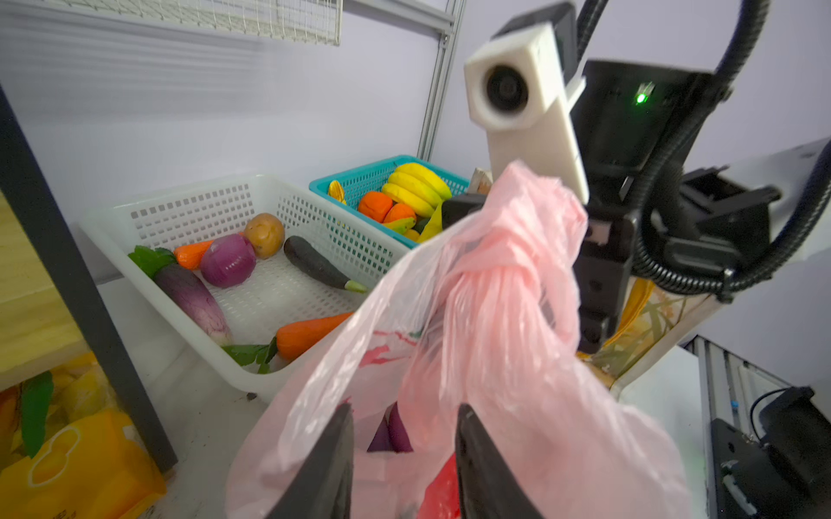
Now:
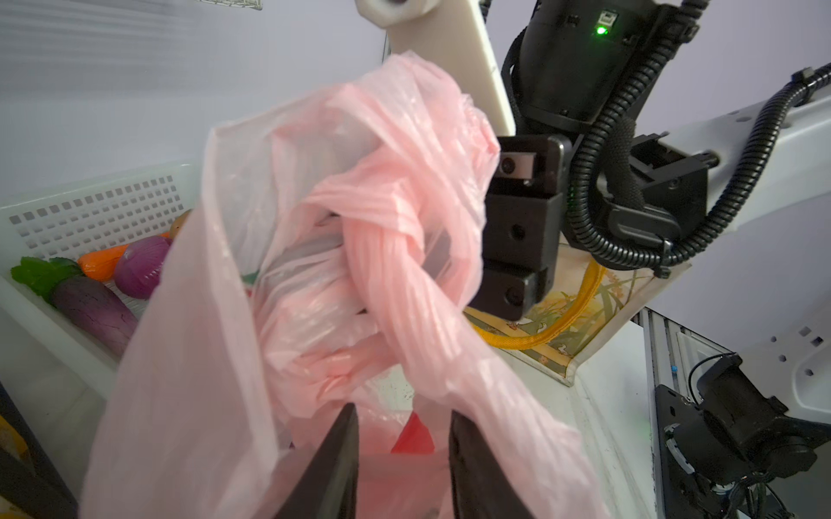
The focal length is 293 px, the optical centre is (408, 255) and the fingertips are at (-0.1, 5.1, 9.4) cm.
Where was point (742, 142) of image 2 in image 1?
[804, 177]
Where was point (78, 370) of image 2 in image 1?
[188, 339]
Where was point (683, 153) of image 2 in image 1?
[743, 187]
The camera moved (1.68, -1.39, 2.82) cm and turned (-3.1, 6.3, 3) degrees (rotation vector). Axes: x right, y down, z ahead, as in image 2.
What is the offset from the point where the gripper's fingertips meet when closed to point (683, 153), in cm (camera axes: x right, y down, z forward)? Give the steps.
In image 1: (743, 187)
Lens distortion: small, but non-square pixels can throw off triangulation
Estimated depth ≈ 17.3 cm
Right of the camera ≈ 16.4 cm
Down from the camera ≈ -5.7 cm
From the fingertips = (right, down, depth) - fingertips = (16.4, -5.7, 17.3) - (-0.1, 5.1, 9.4) = (16.5, -10.8, 7.9) cm
Is that point where the fingertips would close? no
